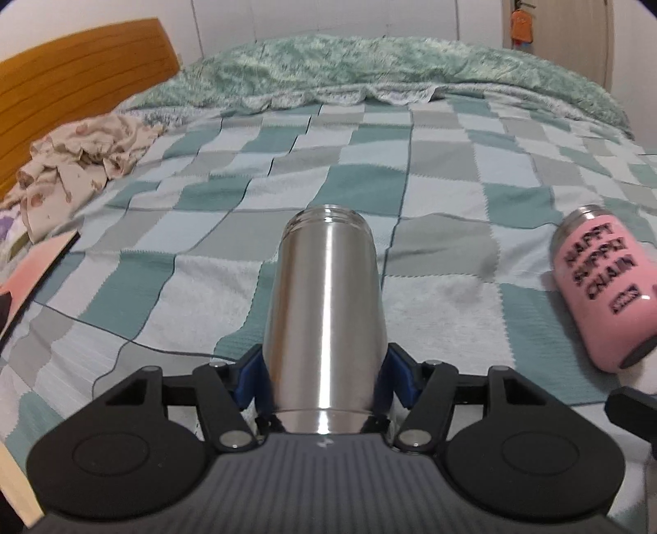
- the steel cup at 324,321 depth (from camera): 4.8 in
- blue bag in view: no
